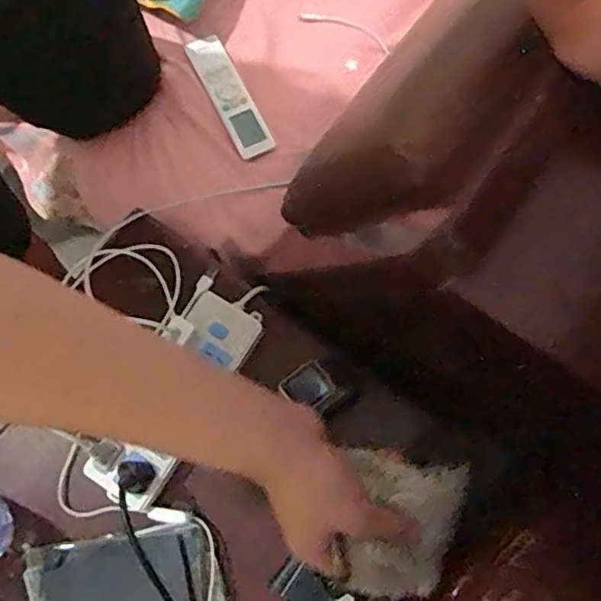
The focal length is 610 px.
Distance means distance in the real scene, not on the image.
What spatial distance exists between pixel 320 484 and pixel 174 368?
0.376 ft

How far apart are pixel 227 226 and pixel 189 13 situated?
0.955 feet

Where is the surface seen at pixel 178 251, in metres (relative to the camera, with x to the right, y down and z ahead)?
(-0.132, -0.053, 0.653)

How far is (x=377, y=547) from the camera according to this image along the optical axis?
389mm

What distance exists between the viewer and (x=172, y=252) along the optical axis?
652mm

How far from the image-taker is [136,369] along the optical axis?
0.354 meters

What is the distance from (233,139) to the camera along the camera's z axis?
786 mm

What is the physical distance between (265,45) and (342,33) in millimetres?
108

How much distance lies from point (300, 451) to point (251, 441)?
33 mm

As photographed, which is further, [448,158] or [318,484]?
[448,158]

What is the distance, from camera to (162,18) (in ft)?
2.695

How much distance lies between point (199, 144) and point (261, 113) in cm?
10.0

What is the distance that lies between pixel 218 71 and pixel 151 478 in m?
0.534

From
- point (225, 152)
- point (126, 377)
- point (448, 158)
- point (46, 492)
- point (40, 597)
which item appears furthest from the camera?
point (225, 152)

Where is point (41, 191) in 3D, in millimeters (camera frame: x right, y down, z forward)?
(-361, -152, 846)

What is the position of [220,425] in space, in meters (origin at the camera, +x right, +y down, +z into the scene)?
(-0.048, 0.074, 0.361)

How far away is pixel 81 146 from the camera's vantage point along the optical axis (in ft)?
2.622

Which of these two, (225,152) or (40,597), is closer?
(40,597)

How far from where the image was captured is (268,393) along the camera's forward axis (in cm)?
39.2

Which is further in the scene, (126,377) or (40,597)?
(40,597)

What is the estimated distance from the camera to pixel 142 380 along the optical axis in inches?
13.91

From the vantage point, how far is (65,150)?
79.9cm

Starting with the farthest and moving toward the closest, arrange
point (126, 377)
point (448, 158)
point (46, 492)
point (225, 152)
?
point (225, 152) → point (46, 492) → point (448, 158) → point (126, 377)
